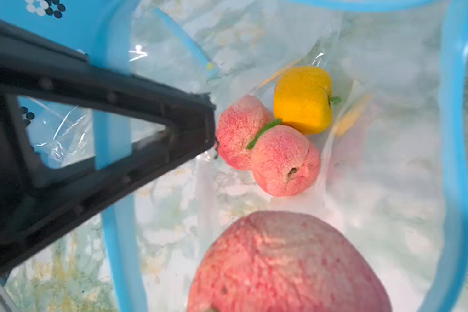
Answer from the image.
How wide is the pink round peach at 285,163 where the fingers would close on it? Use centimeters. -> 6.5
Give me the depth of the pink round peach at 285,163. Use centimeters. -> 27.8
